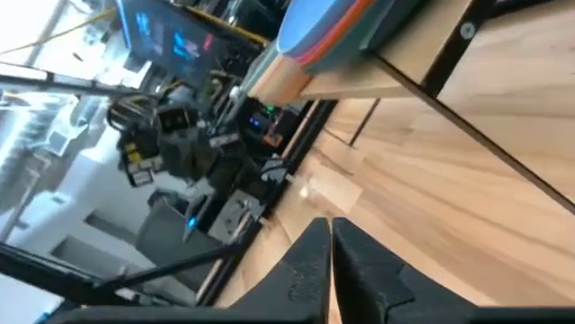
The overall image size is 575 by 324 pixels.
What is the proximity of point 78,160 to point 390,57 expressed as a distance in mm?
5091

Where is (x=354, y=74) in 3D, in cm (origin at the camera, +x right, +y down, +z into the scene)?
(4.9, -6.4, 26.3)

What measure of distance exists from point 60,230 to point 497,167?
526.8cm

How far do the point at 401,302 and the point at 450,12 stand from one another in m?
0.19

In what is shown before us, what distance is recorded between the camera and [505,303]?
24.8cm

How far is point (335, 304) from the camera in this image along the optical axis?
1.270 feet

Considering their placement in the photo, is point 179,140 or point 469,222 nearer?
point 469,222

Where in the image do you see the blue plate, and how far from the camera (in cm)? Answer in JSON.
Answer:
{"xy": [324, 11], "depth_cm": 22.0}

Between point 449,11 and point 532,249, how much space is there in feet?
0.59

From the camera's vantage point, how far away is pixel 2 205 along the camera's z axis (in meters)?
4.38

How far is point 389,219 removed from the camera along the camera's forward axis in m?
0.41

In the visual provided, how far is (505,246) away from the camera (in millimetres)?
273

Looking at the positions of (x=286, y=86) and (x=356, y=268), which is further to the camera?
(x=286, y=86)

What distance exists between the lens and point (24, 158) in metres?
4.39

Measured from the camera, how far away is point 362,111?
0.65 meters

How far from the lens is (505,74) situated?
1.194ft

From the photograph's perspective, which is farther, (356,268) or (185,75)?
(185,75)

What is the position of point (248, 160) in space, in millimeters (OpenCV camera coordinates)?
(-83, -3, 777)
